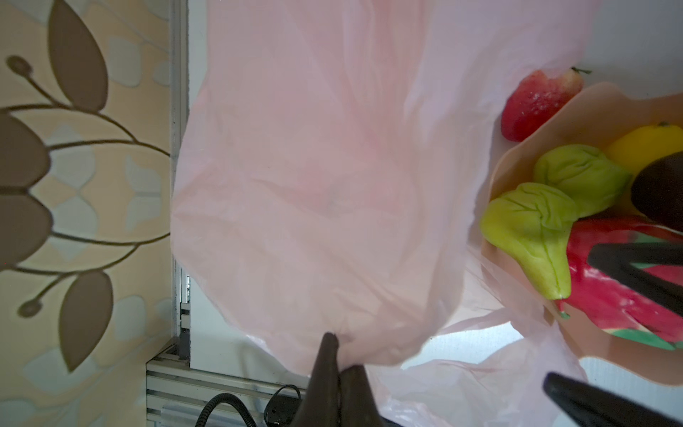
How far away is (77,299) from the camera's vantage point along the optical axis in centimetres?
28.3

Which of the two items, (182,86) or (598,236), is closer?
(598,236)

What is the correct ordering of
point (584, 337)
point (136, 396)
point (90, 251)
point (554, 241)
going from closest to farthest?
point (554, 241), point (584, 337), point (90, 251), point (136, 396)

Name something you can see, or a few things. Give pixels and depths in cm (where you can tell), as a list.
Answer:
- green pears (528, 222): 20.4 cm
- bowl (605, 111)

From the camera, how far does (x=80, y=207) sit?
0.936ft

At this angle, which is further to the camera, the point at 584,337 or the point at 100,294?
the point at 100,294

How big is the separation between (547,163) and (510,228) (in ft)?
0.24

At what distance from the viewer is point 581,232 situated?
0.681 feet

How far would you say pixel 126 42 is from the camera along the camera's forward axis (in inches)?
12.64

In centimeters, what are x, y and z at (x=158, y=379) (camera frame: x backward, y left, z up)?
(-38.1, 29.0, -24.9)

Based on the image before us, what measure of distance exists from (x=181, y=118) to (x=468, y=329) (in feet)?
1.73

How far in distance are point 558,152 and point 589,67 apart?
0.471 ft

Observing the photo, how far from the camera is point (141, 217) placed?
35.4 centimetres

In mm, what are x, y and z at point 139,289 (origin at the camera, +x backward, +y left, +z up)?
(-355, 298, -108)

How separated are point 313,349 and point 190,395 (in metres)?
0.38

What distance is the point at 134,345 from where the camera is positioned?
351mm

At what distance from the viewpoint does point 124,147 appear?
0.33 m

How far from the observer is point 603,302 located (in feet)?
0.65
